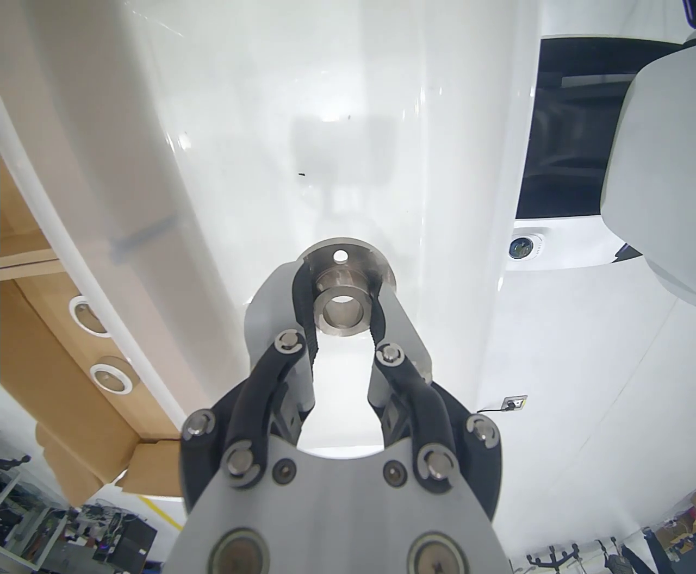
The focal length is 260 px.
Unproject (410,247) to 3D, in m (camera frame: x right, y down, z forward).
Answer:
(0.056, -0.035, 0.205)

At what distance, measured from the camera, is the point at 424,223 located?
7.68 inches

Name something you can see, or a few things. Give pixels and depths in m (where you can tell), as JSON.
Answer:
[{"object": "metal flanged bushing", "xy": [349, 261], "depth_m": 0.123}, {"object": "clear plastic tray", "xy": [229, 136]}]

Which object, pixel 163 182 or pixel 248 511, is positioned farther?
pixel 163 182

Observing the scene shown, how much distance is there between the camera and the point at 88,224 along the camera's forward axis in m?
0.12

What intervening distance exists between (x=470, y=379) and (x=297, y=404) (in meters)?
0.25

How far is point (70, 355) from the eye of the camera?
0.929 ft

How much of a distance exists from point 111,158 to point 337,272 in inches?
5.47

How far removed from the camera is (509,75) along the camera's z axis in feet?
0.48

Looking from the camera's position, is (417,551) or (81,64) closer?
(417,551)

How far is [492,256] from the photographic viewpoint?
0.21m

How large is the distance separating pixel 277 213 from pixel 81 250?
0.379ft

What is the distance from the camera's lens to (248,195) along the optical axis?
0.19m

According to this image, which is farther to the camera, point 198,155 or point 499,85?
point 198,155

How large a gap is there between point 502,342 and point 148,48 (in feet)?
1.33

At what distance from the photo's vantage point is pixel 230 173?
0.590ft

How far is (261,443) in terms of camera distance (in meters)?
0.06

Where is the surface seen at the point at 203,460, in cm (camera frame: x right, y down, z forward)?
(-3.5, 4.4, 6.5)
